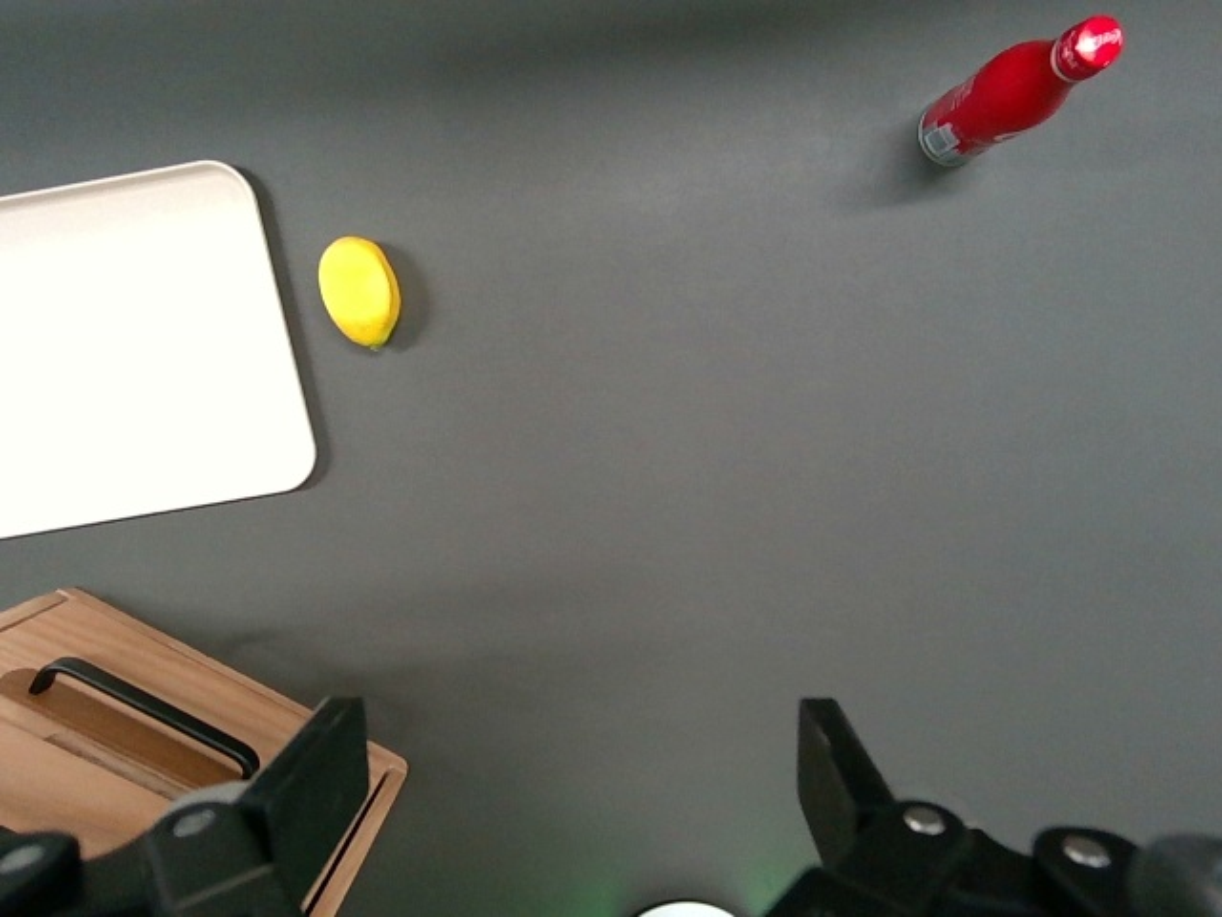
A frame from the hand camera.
Do you know how wide the lemon is? (in millimetres) Leave out the unit.
58
Could you tell me how far apart the lemon at x=358, y=285 and the handle at x=111, y=686 really are? (in millimetres) Leave out the unit.
348
Checking: how far is the lemon from my camera right now? (in millimetres) Leave out the unit.
558
